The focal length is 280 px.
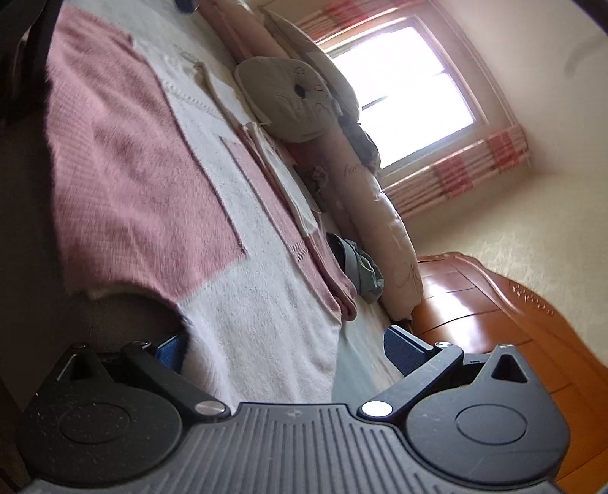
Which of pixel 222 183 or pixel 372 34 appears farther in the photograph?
pixel 372 34

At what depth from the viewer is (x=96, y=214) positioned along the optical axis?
0.341 feet

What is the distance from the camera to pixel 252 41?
844 mm

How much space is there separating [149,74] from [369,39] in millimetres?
3074

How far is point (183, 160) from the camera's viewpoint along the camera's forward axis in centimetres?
21.1

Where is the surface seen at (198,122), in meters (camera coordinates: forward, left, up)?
(0.278, 0.107, 0.156)

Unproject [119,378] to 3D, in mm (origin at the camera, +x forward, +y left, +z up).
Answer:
(75, 58, -39)

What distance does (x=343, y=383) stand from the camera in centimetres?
29.5

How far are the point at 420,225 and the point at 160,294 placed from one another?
2.774 metres

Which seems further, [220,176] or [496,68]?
[496,68]

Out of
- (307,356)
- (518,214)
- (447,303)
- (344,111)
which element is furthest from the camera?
(518,214)

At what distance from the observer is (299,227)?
0.427 metres

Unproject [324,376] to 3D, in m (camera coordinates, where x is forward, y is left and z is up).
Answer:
(0.245, -0.028, -0.106)

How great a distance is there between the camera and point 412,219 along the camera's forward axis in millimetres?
2545

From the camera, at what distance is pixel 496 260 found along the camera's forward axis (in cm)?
142.8

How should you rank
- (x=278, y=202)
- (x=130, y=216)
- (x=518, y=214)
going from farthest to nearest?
(x=518, y=214) > (x=278, y=202) > (x=130, y=216)

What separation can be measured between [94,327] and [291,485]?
10.3 centimetres

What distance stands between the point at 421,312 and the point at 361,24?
8.948ft

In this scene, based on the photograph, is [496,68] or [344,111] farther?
[496,68]

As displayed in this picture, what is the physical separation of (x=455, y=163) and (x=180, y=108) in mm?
2693

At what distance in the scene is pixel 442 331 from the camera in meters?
0.947

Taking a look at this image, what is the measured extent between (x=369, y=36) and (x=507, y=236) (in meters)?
2.366

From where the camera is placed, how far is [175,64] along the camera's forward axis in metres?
0.296
